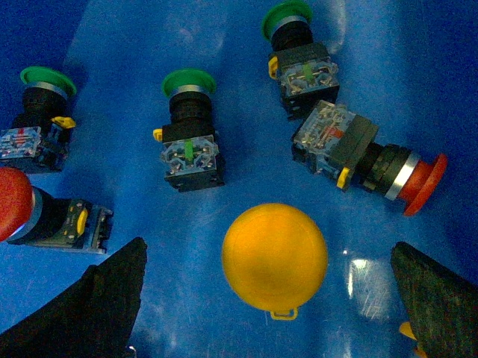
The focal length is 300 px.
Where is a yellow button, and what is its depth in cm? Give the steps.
Pixel: (274, 256)
Edges: (231, 225), (317, 289)
Size in pixels = sqrt((317 - 231)^2 + (289 - 225)^2) = 107 px
True size ≈ 3.7 cm
Depth = focal length * true size / size in pixels = 300 * 3.7 / 107 = 10.4 cm
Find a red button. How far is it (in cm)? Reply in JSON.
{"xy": [388, 168], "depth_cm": 15.3}
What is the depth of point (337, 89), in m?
0.182
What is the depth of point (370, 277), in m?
0.163
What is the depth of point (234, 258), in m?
0.104
